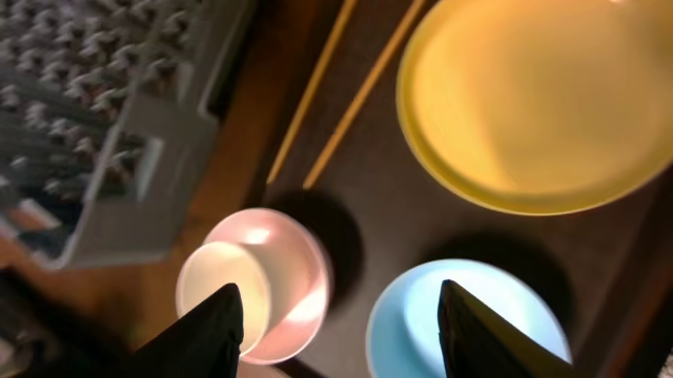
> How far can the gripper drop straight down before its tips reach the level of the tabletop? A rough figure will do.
19 cm
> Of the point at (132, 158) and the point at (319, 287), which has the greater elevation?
the point at (132, 158)
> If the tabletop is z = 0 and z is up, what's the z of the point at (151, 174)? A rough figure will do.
6 cm
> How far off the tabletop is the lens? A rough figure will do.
28 cm
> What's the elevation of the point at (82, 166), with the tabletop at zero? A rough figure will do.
3 cm
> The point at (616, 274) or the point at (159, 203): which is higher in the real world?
the point at (159, 203)
